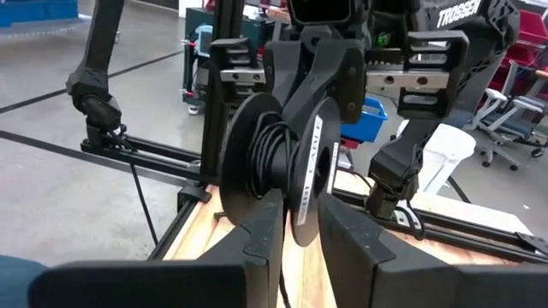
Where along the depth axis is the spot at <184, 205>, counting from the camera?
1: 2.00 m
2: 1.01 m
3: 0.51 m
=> 3
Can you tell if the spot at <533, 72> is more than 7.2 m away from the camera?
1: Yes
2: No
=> 2
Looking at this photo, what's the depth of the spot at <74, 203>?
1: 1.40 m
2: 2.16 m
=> 1
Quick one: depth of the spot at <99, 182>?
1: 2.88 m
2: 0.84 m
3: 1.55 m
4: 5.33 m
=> 3
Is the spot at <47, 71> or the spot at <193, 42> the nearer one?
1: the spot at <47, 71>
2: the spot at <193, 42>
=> 2
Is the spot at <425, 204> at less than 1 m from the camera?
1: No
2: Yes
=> 2
